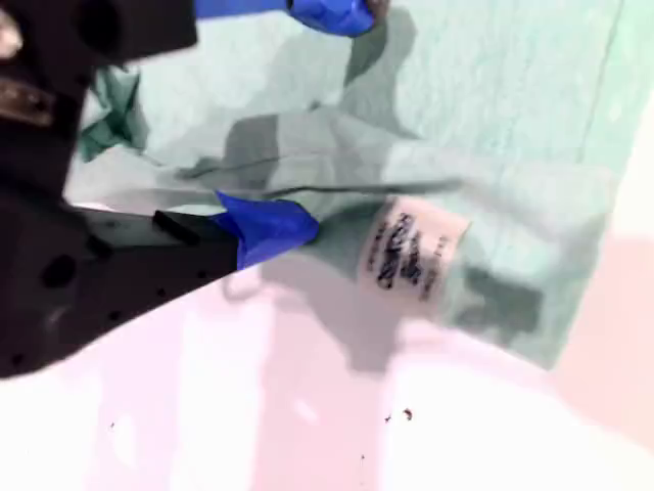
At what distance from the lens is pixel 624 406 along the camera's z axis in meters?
0.08

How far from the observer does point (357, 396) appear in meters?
0.13

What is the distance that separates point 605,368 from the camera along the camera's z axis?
0.08 m
